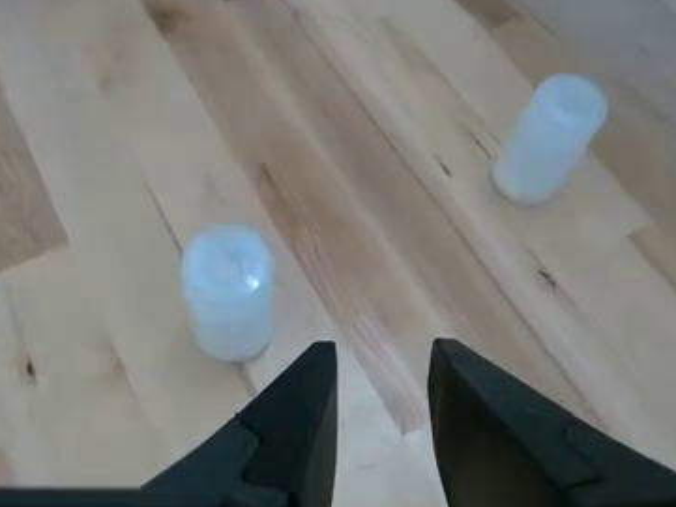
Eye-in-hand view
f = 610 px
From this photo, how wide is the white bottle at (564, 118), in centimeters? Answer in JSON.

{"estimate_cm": 3.3}

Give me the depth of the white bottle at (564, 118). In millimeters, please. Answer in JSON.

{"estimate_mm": 262}

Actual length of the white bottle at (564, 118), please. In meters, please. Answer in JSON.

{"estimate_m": 0.067}

